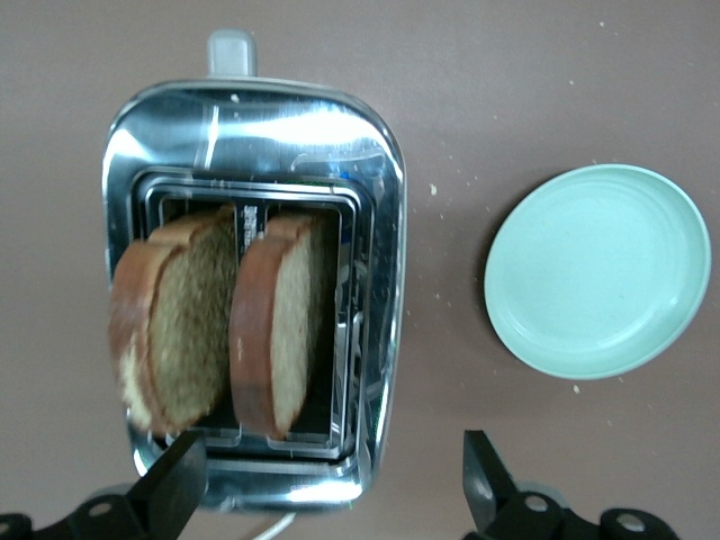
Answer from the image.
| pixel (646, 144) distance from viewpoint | 15 in. |
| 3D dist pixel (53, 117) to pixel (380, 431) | 15 in. |
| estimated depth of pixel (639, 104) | 14 in. |
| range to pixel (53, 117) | 15 in. |
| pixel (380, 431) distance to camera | 10 in. |
